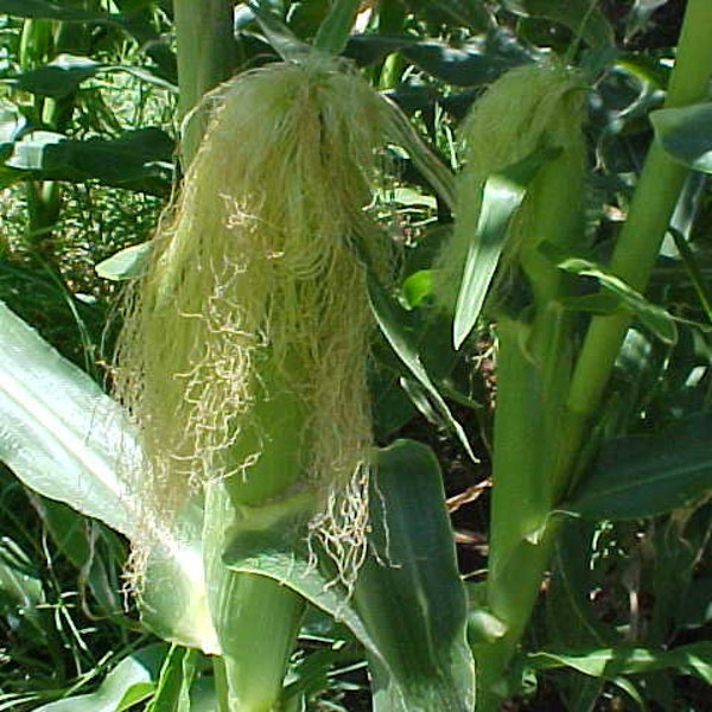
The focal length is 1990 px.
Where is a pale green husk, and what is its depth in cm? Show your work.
Location: (266, 300)
Endpoints: (237, 496), (294, 65)
Size in the image = √((294 − 237)² + (496 − 65)²) = 435 px
True size ≈ 20.1 cm
Depth = focal length × true size ÷ size in the image = 1990 × 20.1 ÷ 435 = 92.0 cm
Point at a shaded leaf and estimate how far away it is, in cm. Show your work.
Location: (493, 239)
Endpoints: (455, 345), (535, 151)
Size in the image = √((535 − 455)² + (345 − 151)²) = 210 px
True size ≈ 9.5 cm
Depth = focal length × true size ÷ size in the image = 1990 × 9.5 ÷ 210 = 90.0 cm
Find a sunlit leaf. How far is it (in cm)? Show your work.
Location: (119, 685)
Endpoints: (35, 711), (166, 650)
Size in the image = √((166 − 35)² + (711 − 650)²) = 145 px
True size ≈ 8.9 cm
Depth = focal length × true size ÷ size in the image = 1990 × 8.9 ÷ 145 = 122.1 cm
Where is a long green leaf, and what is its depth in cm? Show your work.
Location: (415, 583)
Endpoints: (399, 440), (432, 709)
Size in the image = √((432 − 399)² + (709 − 440)²) = 271 px
True size ≈ 13.5 cm
Depth = focal length × true size ÷ size in the image = 1990 × 13.5 ÷ 271 = 99.1 cm
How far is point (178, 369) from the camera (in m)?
0.951
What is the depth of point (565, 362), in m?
1.076
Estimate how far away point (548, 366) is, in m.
1.068
